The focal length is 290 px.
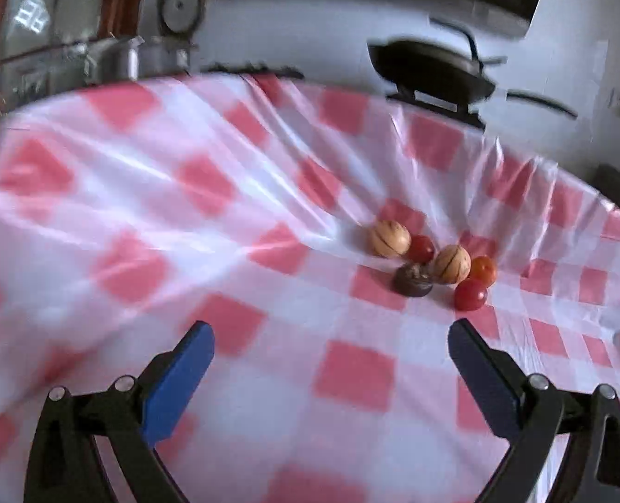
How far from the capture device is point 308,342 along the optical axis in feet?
0.729

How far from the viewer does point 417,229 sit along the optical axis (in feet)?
1.090

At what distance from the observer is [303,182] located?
33.1cm

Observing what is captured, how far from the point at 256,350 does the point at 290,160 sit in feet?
0.726

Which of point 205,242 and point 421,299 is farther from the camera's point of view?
point 421,299

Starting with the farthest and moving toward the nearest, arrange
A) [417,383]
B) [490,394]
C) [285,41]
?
[285,41], [417,383], [490,394]

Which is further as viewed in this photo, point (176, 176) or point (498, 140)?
point (498, 140)

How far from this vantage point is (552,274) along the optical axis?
294 millimetres

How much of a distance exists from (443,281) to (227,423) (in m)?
0.259

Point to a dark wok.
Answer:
[431,69]

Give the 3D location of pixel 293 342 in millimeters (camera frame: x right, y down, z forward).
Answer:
(-14, 72, 219)

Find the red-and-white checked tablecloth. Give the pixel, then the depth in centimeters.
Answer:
(357, 374), 20.2 centimeters

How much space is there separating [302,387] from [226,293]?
112 mm

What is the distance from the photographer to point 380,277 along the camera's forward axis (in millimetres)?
302

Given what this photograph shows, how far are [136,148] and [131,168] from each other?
0.057ft

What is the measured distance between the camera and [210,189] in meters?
0.243

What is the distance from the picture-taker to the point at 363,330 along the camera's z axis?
0.240 meters

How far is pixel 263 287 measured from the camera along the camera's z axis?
10.43 inches

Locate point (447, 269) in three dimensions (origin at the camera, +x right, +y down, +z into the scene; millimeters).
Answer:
(150, 21, 287)

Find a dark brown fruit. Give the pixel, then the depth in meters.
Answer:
(413,280), 0.271 meters
